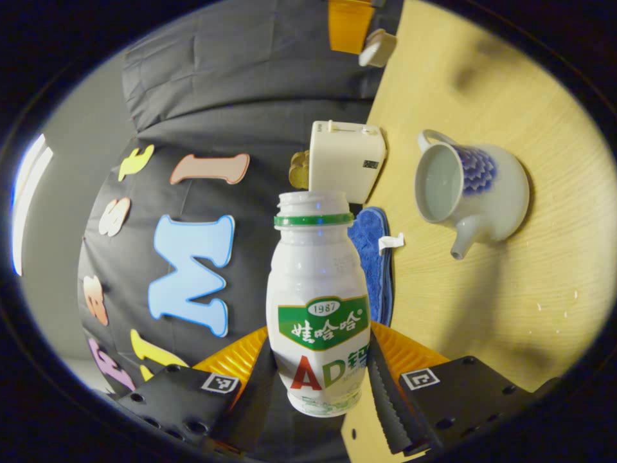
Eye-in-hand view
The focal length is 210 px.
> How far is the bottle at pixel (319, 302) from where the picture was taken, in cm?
Approximately 8.5 cm.
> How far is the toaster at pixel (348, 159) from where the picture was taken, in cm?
Approximately 39.9 cm.
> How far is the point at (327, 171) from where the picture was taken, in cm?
Approximately 44.1 cm.
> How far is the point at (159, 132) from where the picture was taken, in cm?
Approximately 76.8 cm.
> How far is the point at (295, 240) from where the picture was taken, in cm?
Approximately 9.5 cm.
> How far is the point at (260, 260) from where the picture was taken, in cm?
Approximately 54.0 cm.
